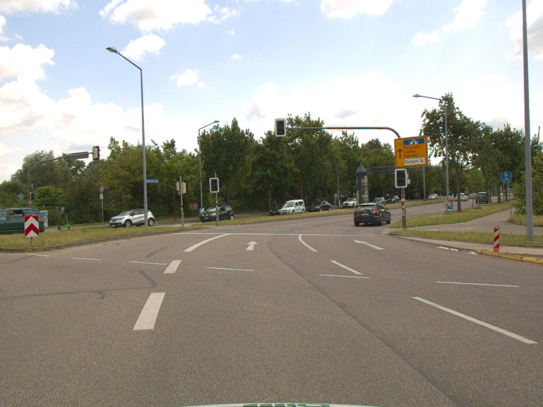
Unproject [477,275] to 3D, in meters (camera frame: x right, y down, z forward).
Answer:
(4.10, 1.36, 11.00)

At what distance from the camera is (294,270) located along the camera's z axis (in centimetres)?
1231

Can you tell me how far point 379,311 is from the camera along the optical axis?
7.65 meters

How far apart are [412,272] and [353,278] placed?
168 centimetres

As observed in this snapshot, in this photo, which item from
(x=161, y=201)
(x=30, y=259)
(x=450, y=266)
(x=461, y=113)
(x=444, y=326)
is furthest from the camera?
(x=161, y=201)

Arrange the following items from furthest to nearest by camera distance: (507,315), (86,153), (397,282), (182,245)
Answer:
(86,153) > (182,245) > (397,282) > (507,315)

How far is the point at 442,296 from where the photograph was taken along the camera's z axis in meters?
8.71

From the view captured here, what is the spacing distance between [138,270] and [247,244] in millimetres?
8103

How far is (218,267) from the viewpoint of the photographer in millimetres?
13209

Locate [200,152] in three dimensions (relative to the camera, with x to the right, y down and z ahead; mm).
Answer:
(-7881, -5324, 60280)

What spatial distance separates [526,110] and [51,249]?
17.4m

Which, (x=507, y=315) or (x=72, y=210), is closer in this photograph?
(x=507, y=315)

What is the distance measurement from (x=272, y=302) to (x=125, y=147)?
163 feet

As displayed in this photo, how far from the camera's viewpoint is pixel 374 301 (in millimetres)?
8363

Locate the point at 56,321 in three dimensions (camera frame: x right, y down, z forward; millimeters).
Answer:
(-2905, 1519, 7327)

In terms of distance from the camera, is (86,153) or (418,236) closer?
(418,236)

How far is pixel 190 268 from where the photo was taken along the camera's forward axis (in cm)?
1325

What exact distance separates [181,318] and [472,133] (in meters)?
48.9

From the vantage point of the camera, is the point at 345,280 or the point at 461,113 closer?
the point at 345,280

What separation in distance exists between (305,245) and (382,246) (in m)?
2.81

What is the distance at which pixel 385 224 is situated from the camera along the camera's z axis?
35.8 metres

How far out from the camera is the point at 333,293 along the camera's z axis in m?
9.10

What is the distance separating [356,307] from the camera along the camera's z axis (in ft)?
26.2
